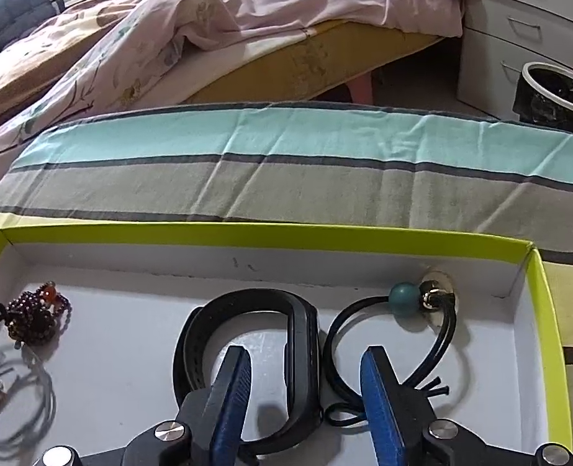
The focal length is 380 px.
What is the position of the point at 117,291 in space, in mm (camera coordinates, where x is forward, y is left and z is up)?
(176, 84, -28)

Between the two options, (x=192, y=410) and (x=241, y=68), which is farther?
(x=241, y=68)

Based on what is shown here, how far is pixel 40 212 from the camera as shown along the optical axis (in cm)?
24.2

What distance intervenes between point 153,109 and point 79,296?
16.8 cm

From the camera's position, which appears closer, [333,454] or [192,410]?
[192,410]

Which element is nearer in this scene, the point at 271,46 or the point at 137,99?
the point at 137,99

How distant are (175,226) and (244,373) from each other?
0.242ft

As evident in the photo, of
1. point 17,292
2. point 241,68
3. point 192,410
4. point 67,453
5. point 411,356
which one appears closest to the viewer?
point 67,453

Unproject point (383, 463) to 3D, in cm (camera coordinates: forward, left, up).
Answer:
(7.6, -2.2, -5.3)

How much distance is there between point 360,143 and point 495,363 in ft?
0.475

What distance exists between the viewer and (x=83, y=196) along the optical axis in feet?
0.790

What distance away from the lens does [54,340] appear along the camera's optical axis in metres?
0.163

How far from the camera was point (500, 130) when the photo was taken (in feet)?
0.683

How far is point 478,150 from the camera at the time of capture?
20.2 centimetres

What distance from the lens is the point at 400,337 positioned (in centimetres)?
13.9

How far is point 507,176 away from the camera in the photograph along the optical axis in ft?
0.608

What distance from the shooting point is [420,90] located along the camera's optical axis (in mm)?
1206

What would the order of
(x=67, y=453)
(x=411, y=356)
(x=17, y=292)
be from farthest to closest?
(x=17, y=292) → (x=411, y=356) → (x=67, y=453)

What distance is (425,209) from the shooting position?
18.1 cm

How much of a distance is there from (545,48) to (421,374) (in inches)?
42.89

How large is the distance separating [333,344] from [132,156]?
199 millimetres

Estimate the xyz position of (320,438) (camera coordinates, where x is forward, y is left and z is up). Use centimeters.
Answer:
(11.8, -1.1, -7.1)

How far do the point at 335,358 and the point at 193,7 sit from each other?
2.175 feet
